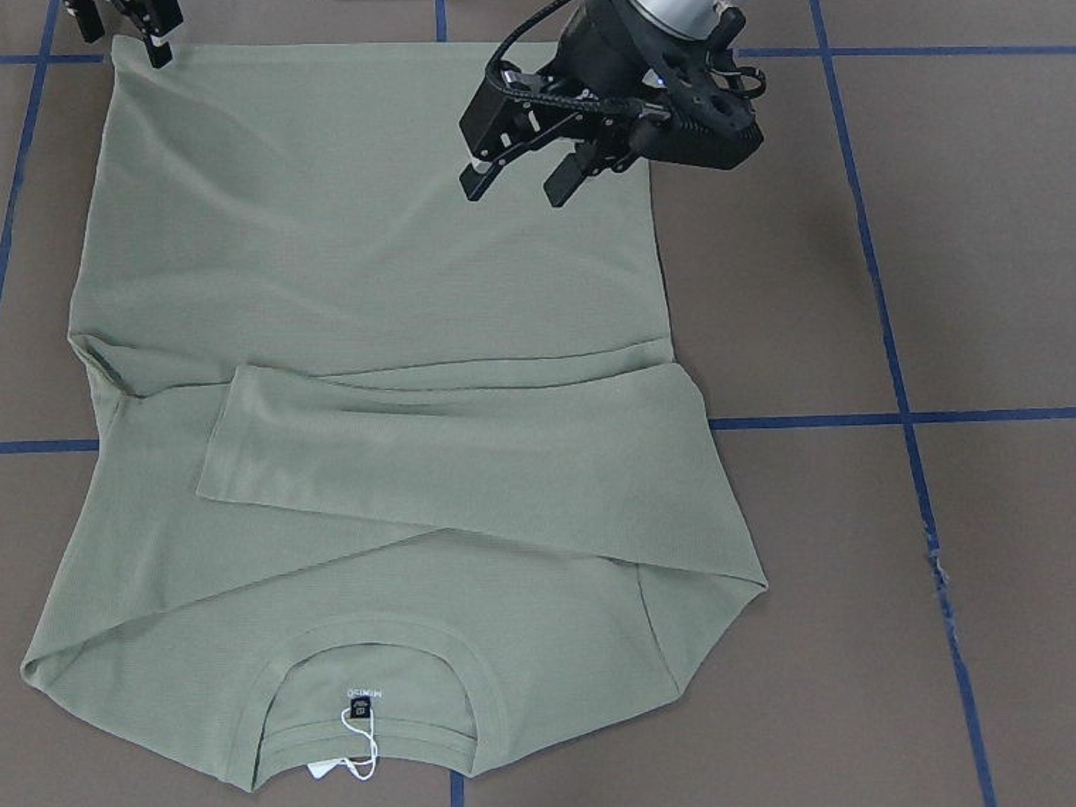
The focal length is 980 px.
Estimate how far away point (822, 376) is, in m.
0.87
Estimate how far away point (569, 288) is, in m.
0.89
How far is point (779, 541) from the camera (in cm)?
81.0
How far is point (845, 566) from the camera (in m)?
0.80
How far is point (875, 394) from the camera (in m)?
0.87
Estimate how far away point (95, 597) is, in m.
0.75
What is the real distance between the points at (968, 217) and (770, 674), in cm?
48.2
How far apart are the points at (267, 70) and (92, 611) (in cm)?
52.8
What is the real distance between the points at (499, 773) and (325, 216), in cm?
49.7
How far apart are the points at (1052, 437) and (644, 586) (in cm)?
39.1
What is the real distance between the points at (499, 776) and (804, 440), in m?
0.37
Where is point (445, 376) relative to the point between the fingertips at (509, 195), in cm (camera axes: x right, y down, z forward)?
-5.6, 13.9, 15.5
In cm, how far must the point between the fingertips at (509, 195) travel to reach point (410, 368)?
22.5
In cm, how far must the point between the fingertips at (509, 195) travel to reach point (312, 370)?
27.1
